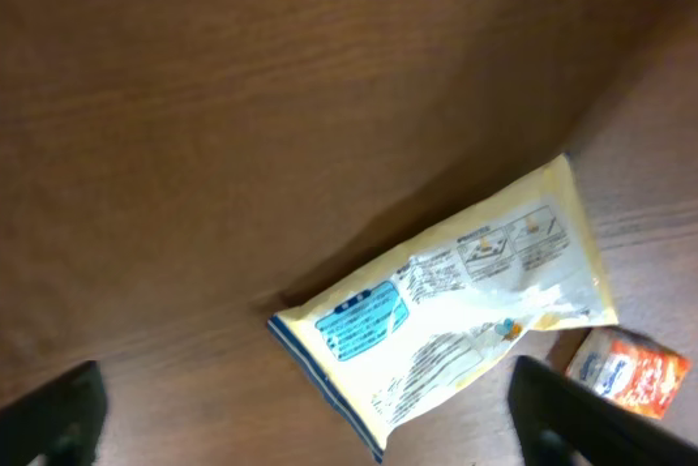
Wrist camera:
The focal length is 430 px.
gap fingertips the orange plastic-wrapped tissue pack at (632, 370) (centimeters) = 33.5
measured fingertip distance to the packet at (415, 324) (centimeters) = 20.7
